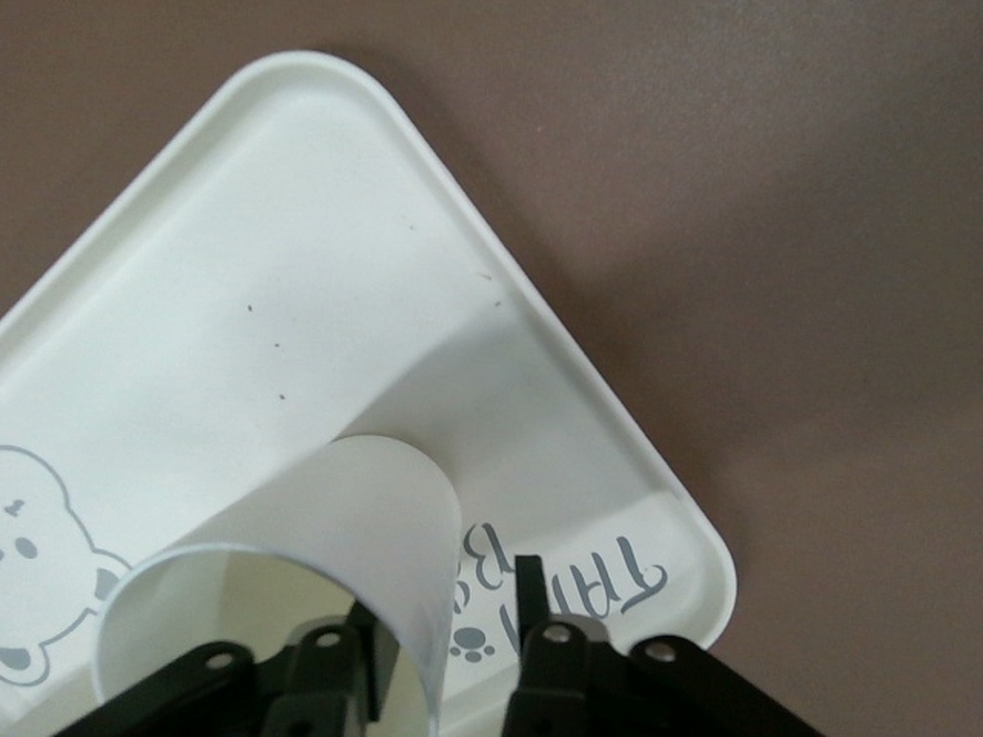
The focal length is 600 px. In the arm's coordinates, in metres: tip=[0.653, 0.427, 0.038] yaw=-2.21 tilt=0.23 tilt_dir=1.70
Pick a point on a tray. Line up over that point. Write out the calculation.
Tray: pixel (306, 232)
Spot straight below the gripper: (455, 587)
Error right in the picture ≈ -0.050 m
Error up in the picture ≈ 0.095 m
Picture right, in the arm's axes = (cos(yaw), sin(yaw)) = (cos(-2.21), sin(-2.21)) = (-0.597, -0.803)
Picture up, in the arm's axes = (-sin(yaw), cos(yaw)) = (0.803, -0.597)
Move = error right × picture right + error up × picture up = -0.050 × (-0.597, -0.803) + 0.095 × (0.803, -0.597) = (0.106, -0.017) m
Goal = tip + move = (0.653, 0.427) + (0.106, -0.017) = (0.759, 0.410) m
Length of the move = √(0.106² + (-0.017)²) = 0.107 m
Lined up before the move (within 0.02 m)? 0.107 ≥ 0.02, so no
